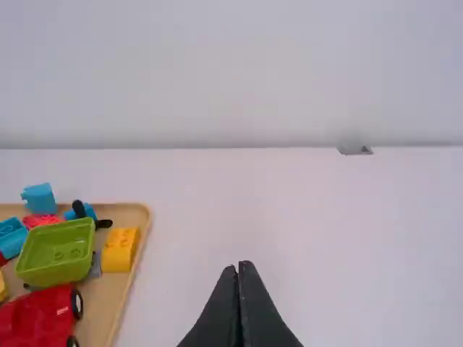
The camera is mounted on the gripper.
Q1. How wide should I open the fingers to get around the yellow block @ 120,249?
A: 1.8 cm
B: 3.6 cm
A1. B

Q2. Can you estimate how long the yellow block @ 120,249 is?
A: 1.4 cm
B: 2.2 cm
C: 3.4 cm
D: 5.2 cm
A2. D

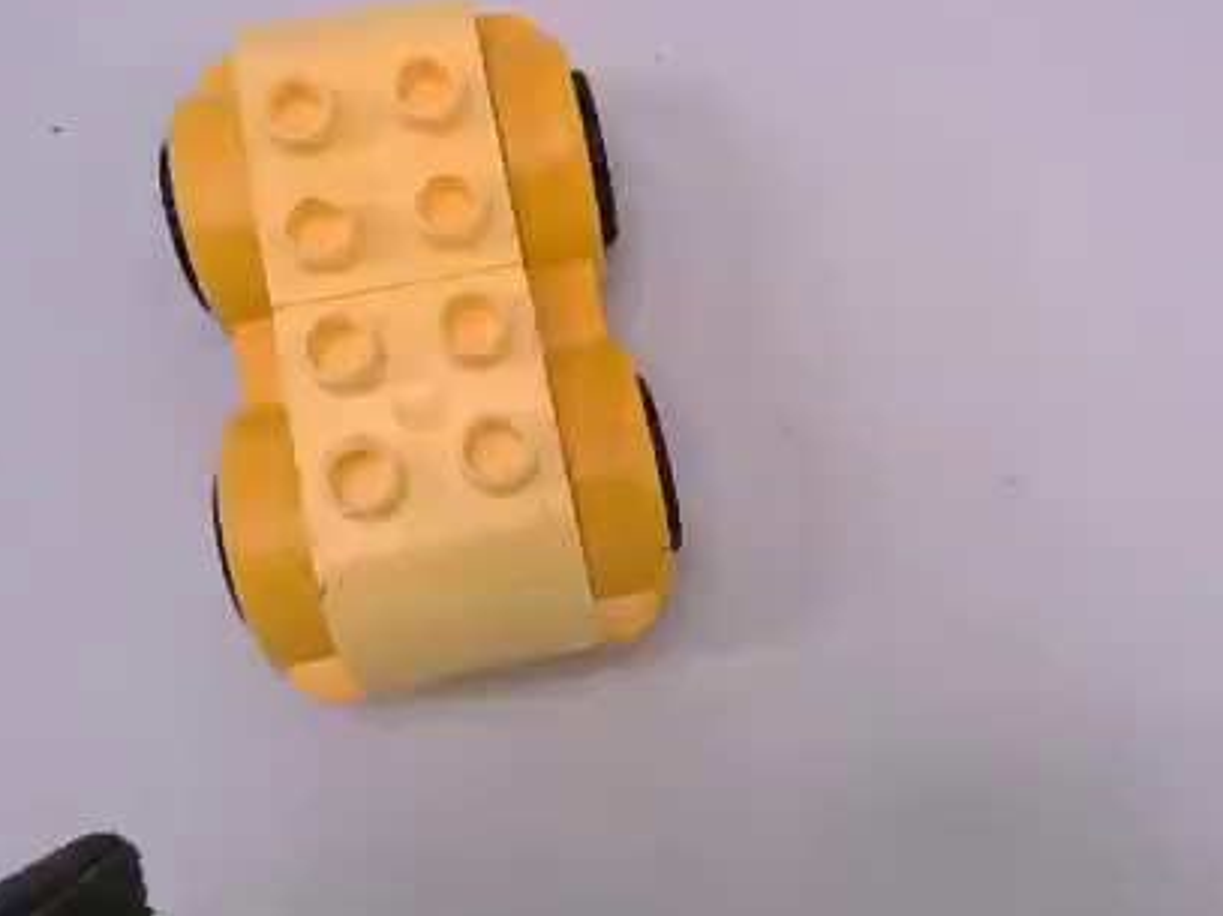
Q3. How wide should I open the fingers to get around the yellow four-wheeled car @ 425,331?
A: 5.2 cm
B: 8.7 cm
A3. A

Q4. Can you estimate how long the yellow four-wheeled car @ 425,331 is?
A: 8.9 cm
B: 27.4 cm
C: 15.6 cm
A4. A

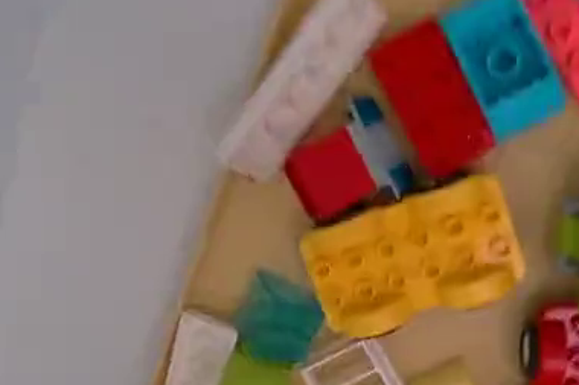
Q5. How wide should I open the fingers to get around the yellow wheeled block @ 415,256?
A: 5.2 cm
B: 3.3 cm
C: 8.1 cm
D: 12.6 cm
A5. A

Q6. Can you estimate how long the yellow wheeled block @ 415,256 is?
A: 18.7 cm
B: 9.5 cm
A6. B

